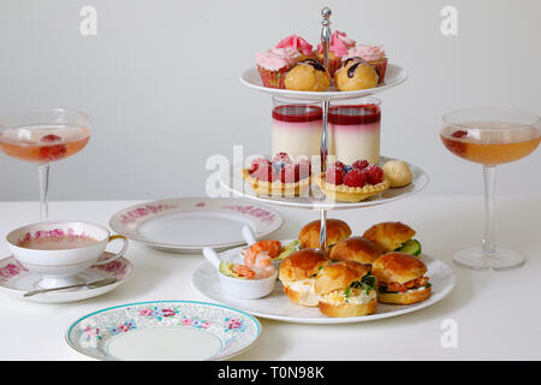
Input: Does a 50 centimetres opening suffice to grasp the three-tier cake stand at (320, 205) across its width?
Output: yes
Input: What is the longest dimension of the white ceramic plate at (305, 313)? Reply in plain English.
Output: That's around 26 centimetres.
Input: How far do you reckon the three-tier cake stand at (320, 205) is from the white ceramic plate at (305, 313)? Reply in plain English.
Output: Somewhere around 11 centimetres.
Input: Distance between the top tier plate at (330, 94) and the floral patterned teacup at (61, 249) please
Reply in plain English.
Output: Around 32 centimetres, point to point.
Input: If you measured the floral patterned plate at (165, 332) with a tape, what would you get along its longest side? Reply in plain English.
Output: 19 centimetres.
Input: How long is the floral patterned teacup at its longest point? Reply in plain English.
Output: Around 12 centimetres, longest side.
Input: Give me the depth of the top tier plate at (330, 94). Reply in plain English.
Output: 122 centimetres.
